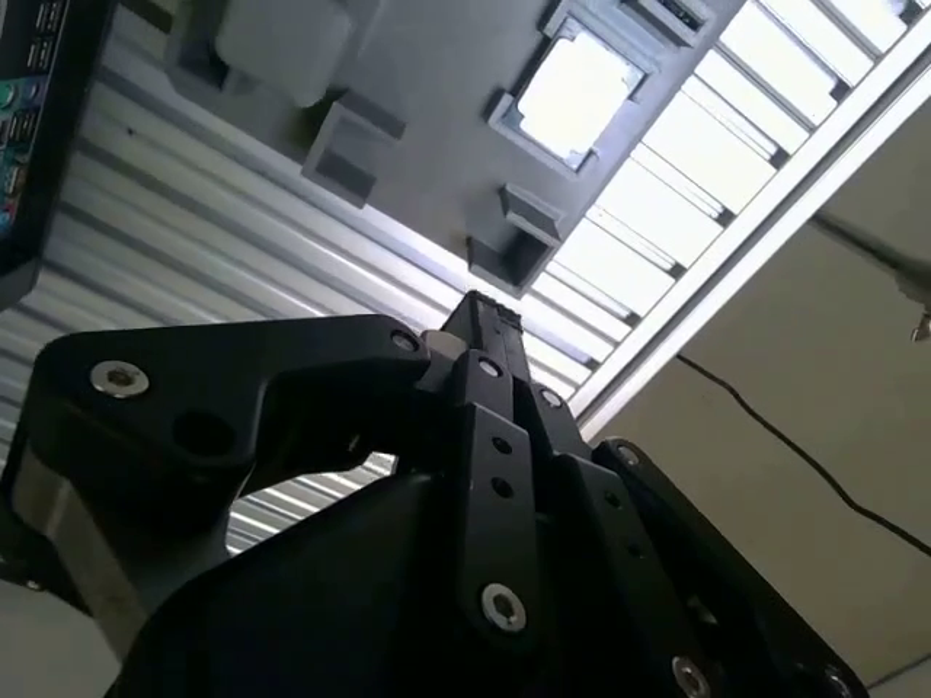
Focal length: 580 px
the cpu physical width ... 42 mm
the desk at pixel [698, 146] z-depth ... 307 mm
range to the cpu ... 271 mm
